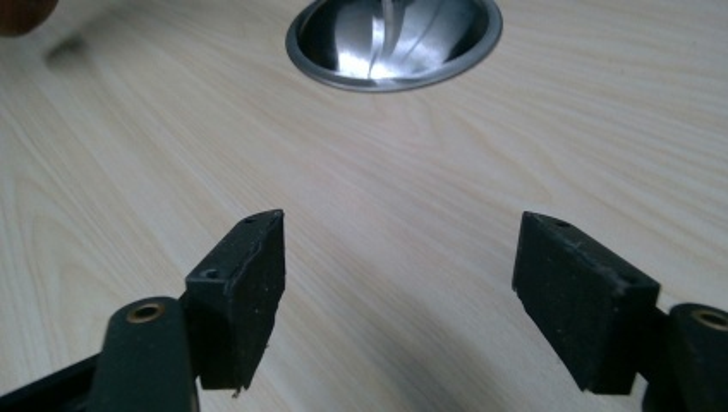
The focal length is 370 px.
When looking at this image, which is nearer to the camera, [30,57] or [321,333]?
[321,333]

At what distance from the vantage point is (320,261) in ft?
0.517

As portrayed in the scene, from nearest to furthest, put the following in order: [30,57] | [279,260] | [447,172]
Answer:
1. [279,260]
2. [447,172]
3. [30,57]

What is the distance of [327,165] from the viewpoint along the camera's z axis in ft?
0.621

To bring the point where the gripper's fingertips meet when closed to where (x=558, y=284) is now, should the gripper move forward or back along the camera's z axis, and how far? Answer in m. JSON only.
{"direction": "back", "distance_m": 0.032}

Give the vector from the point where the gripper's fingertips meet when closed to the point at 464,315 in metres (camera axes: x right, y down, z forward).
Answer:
(0.028, 0.034, 0.025)

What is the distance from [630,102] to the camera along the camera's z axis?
19.2cm

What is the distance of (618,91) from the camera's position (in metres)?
0.197

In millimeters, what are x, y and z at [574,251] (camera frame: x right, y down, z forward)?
(43, 9, 76)

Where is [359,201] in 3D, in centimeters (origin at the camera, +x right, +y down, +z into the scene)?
(-0.2, -0.2, 17.4)

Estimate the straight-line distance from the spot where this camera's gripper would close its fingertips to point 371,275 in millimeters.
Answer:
44

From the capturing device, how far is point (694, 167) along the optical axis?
0.535 ft

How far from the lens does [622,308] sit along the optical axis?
0.210 feet

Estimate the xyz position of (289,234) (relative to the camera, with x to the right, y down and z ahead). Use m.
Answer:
(-0.033, 0.013, 0.168)

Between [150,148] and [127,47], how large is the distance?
13.0 cm

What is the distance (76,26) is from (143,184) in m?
0.231

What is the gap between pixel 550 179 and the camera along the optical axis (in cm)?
16.9

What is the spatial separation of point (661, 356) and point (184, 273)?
161 millimetres

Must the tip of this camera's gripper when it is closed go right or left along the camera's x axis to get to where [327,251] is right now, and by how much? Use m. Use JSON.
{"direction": "left", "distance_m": 0.024}

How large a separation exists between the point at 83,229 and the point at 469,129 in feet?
0.657

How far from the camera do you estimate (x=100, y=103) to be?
247mm

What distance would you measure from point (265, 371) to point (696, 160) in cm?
20.2

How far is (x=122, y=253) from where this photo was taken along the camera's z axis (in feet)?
0.563

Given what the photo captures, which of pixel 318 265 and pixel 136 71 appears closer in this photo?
pixel 318 265

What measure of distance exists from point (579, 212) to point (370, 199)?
9.0cm

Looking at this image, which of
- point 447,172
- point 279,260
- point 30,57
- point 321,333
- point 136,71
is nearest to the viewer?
point 279,260

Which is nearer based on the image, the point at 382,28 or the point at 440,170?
the point at 440,170
